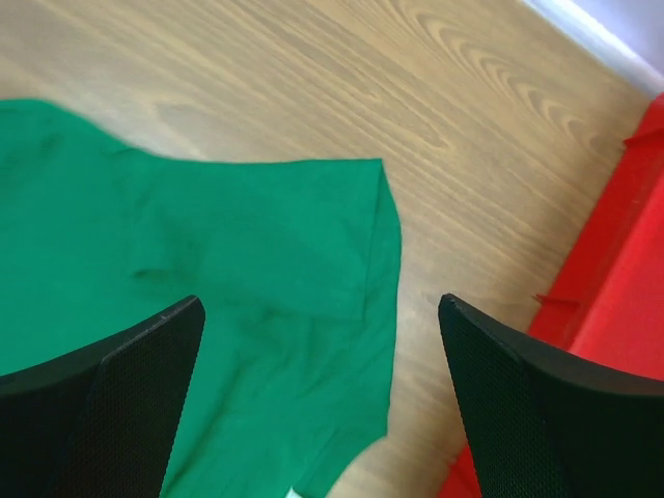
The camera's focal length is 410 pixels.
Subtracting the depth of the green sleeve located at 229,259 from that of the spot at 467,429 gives -0.17 meters.
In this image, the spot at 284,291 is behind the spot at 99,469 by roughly 0.21 meters.
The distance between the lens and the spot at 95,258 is 0.28 meters.
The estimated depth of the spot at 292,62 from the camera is 0.30 meters.
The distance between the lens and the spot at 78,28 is 0.28 meters.
